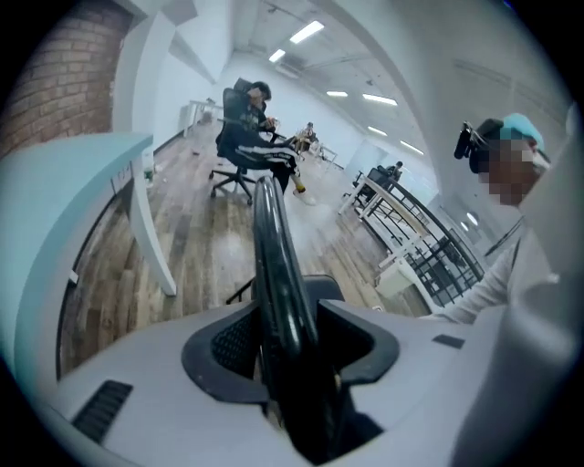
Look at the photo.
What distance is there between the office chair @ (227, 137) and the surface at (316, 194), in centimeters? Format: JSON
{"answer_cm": 180.8}
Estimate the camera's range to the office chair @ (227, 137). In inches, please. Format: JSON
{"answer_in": 38.9}
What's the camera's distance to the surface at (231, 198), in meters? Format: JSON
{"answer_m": 1.372}
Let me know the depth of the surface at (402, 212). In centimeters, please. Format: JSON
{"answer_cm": 142.4}
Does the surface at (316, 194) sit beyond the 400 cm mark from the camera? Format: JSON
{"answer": false}
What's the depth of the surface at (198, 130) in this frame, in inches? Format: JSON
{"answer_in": 101.1}
